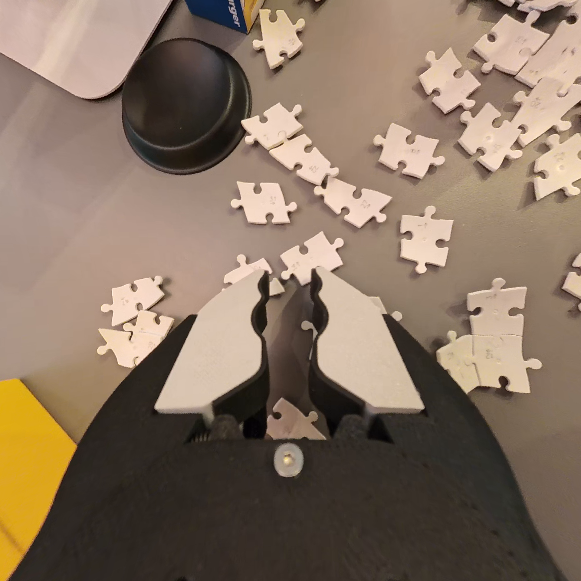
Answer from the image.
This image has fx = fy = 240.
Now determine: point column 556, row 498 or point column 234, row 49, which is farther from the camera? point column 234, row 49
Which has the larger distance to the camera, point column 435, row 251 or point column 133, row 560? point column 435, row 251
From the camera, how far is point column 260, row 118? Answer in millimeters. 162 millimetres
